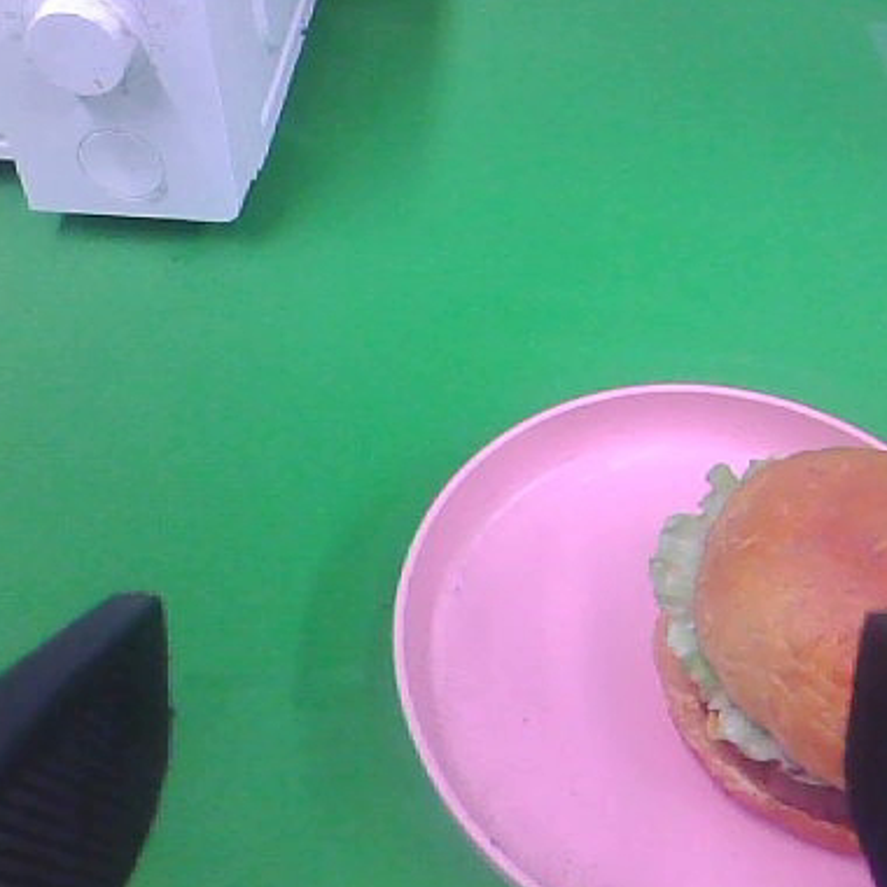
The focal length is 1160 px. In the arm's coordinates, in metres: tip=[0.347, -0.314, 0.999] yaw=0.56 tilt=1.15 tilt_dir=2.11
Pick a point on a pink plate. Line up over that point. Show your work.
Pink plate: at (524, 680)
Where the gripper would land: below the image
Error right in the image: about 0.018 m
Error up in the image: about 0.138 m
Image right, in the arm's axes = (cos(yaw), sin(yaw)) = (cos(0.56), sin(0.56)) = (0.847, 0.531)
Image up, in the arm's axes = (-sin(yaw), cos(yaw)) = (-0.531, 0.847)
Move = error right * image right + error up * image up = 0.018 * (0.847, 0.531) + 0.138 * (-0.531, 0.847) = (-0.058, 0.126) m
Goal = tip + move = (0.347, -0.314) + (-0.058, 0.126) = (0.289, -0.188) m
Distance to move = sqrt((-0.058)^2 + 0.126^2) = 0.139 m
Lined up before the move (within 0.02 m)? 0.139 >= 0.02, so no
